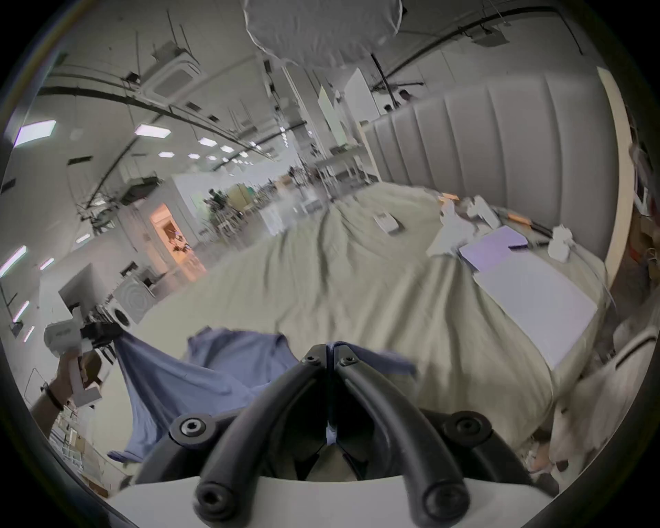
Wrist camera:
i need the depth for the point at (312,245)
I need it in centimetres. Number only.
67.8
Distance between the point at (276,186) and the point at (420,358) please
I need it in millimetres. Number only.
7768
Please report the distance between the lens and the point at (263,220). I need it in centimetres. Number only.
478.5
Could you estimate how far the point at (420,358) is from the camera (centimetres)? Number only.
22.4
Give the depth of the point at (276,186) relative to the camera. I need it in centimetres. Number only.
698.8
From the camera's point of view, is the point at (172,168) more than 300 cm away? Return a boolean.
True
